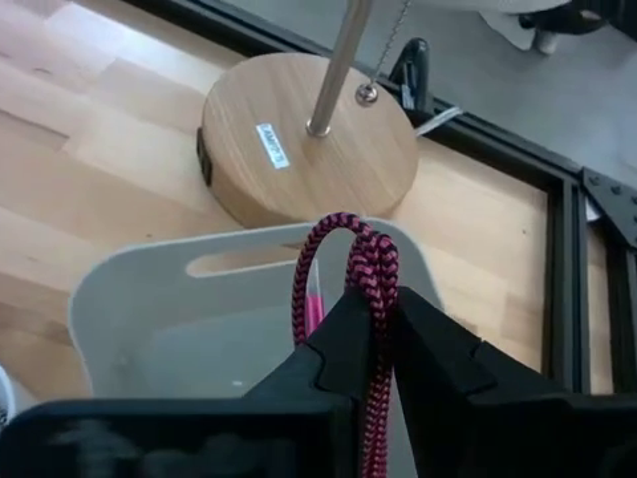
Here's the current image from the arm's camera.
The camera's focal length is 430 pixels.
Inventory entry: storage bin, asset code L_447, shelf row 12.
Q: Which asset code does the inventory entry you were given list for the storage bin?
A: L_447
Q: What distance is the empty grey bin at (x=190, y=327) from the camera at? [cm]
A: 22.6cm.
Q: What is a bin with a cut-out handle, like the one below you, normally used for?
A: It is normally used for storing and carrying small items.
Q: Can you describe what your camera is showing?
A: My black gripper is over a light grey bin on a wooden surface, with a round wooden base supporting a metal pole behind it and black framing to the right.
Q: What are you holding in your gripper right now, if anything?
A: I'm holding a looped pink-and-black braided cord between my black fingers.
